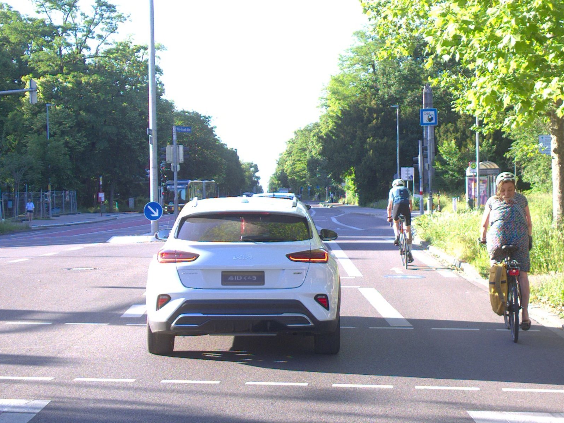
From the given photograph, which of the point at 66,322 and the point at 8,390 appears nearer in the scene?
the point at 8,390

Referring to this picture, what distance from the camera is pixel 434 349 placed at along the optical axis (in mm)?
11986

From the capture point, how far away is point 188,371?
414 inches

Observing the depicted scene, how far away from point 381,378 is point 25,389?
9.64 ft

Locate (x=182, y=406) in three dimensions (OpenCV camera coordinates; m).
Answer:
(-0.73, 1.41, 8.81)

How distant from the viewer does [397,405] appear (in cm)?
898

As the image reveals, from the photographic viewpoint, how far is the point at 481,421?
8367 mm

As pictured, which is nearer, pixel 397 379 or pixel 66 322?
pixel 397 379

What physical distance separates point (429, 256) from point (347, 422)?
18.9 meters

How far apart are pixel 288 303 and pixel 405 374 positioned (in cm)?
117

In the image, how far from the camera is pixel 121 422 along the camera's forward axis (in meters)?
8.30

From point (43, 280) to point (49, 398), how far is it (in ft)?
37.8

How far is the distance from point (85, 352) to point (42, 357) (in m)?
0.50

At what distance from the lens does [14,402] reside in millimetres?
8942

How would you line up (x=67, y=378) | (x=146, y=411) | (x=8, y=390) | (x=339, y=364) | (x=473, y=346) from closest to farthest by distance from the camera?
(x=146, y=411) < (x=8, y=390) < (x=67, y=378) < (x=339, y=364) < (x=473, y=346)

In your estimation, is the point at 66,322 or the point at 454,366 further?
the point at 66,322

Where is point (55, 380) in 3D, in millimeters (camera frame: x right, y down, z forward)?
(-1861, 1382, 9965)

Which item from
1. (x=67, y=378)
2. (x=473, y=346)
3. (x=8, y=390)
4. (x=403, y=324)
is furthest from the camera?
(x=403, y=324)

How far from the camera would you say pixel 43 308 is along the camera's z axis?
15.9m

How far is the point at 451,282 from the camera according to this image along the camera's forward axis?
20.3m

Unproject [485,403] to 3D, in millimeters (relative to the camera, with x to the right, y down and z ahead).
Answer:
(1545, 1450, 9161)

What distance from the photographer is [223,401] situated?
356 inches

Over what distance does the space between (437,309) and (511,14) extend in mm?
3974
